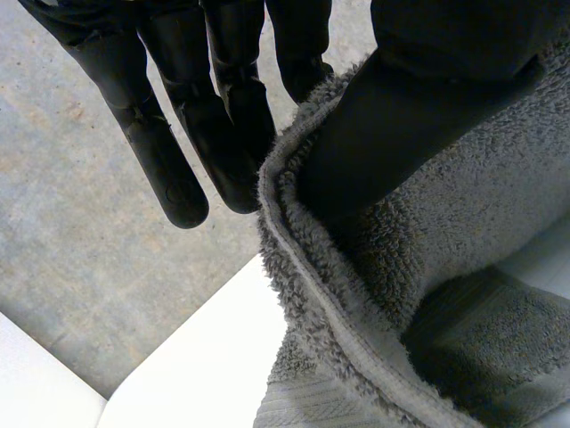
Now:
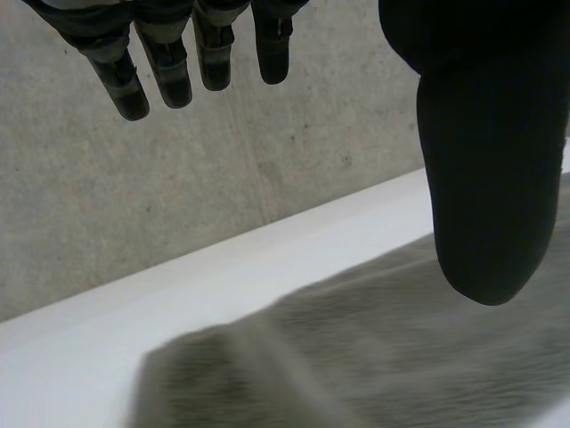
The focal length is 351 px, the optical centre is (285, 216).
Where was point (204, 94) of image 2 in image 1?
hidden
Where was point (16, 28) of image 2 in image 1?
out of view
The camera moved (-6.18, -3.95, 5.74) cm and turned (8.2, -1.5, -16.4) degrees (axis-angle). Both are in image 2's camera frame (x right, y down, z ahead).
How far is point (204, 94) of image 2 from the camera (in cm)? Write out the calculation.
In image 1: hidden, so can't triangulate
Depth by eye ≈ 60.9 cm
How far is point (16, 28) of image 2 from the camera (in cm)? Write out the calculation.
In image 1: out of view, so can't triangulate
Depth by eye ≈ 54.4 cm
